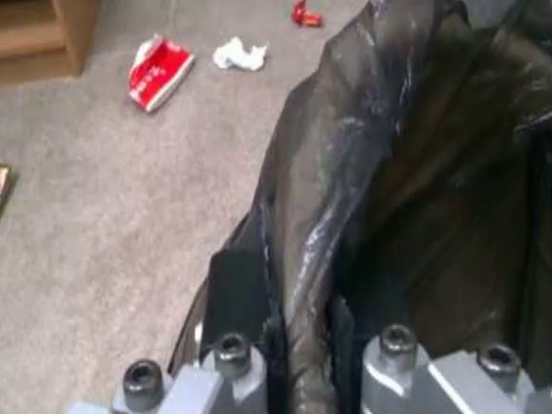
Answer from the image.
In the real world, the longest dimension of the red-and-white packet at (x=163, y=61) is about 14.6 centimeters.
